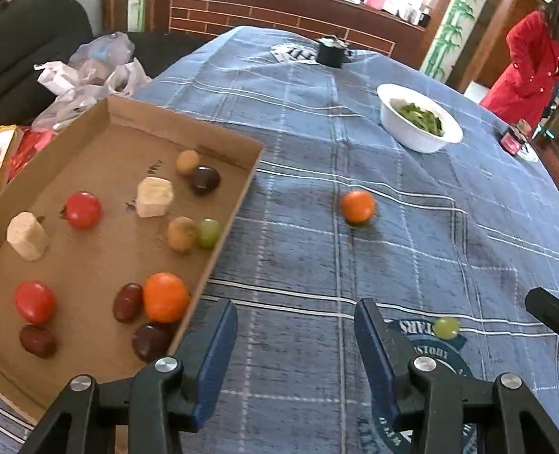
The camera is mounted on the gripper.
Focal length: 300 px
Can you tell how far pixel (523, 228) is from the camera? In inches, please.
15.0 inches.
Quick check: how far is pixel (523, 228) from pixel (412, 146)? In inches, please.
9.5 inches.
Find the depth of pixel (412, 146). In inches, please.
16.3 inches.
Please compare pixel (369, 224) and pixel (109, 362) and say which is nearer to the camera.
Pixel (109, 362).
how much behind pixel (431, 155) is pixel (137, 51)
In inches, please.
19.2 inches.
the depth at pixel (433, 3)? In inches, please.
34.2 inches.
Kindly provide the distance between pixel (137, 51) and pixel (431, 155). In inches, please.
42.4 inches.
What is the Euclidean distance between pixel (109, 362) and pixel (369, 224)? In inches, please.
10.7 inches.
